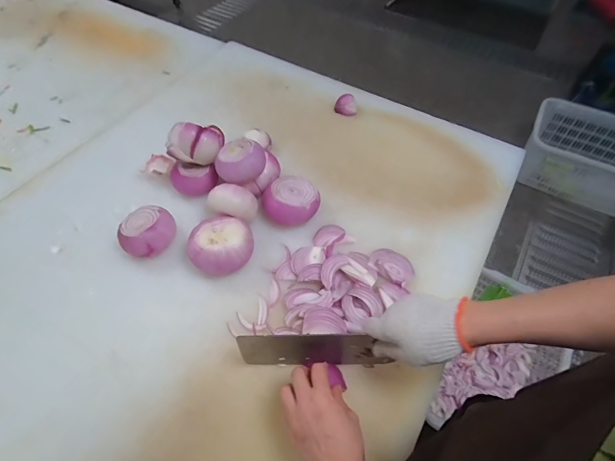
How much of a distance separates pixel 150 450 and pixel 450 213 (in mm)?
586

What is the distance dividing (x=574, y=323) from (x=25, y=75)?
1158mm

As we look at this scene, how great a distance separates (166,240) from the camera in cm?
56.6

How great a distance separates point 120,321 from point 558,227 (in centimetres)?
177.5

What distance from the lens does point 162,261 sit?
23.18 inches

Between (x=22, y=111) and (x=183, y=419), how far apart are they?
769 millimetres

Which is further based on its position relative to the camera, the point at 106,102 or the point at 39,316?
the point at 106,102

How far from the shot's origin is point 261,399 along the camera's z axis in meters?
0.478

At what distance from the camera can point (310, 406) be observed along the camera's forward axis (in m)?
0.385

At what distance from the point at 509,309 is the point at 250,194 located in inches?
15.84

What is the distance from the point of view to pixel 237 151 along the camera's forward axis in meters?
0.602

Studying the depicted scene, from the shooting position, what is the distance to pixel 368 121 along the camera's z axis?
79.1 cm

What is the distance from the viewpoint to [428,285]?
2.043 feet

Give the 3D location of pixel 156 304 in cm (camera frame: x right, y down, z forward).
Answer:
(-23.2, 11.3, 55.2)

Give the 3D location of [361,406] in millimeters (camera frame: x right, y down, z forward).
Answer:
(71, 233, 475)

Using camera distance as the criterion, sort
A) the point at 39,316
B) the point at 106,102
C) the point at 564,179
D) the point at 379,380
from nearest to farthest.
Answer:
1. the point at 379,380
2. the point at 39,316
3. the point at 106,102
4. the point at 564,179

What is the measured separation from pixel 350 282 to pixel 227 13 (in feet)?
7.859

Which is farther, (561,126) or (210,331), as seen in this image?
(561,126)

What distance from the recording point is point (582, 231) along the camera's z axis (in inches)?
63.03

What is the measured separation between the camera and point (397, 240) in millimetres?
650

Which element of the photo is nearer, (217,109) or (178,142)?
(178,142)

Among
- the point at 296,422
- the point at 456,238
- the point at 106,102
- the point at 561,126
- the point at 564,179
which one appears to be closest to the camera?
the point at 296,422

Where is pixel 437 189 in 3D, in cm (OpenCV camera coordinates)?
(25.0, -7.8, 69.1)
